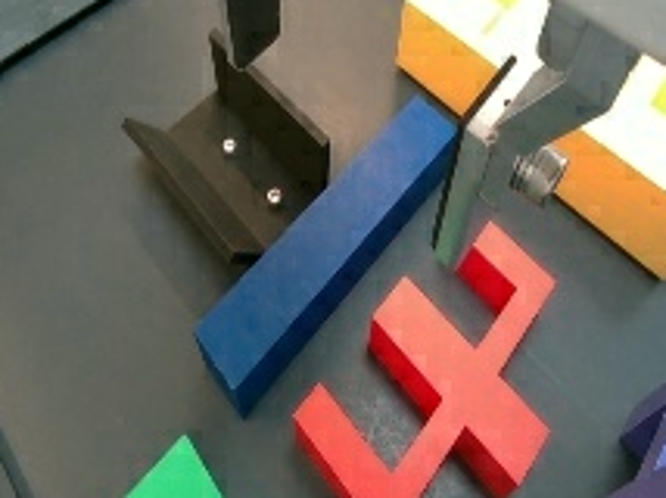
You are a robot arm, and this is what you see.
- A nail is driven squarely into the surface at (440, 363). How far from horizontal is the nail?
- 90°
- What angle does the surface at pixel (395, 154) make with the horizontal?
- 1°
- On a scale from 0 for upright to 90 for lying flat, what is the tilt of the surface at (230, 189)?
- 89°
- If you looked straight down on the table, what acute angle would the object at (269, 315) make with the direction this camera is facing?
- 42°
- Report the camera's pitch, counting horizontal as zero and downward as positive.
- 58°
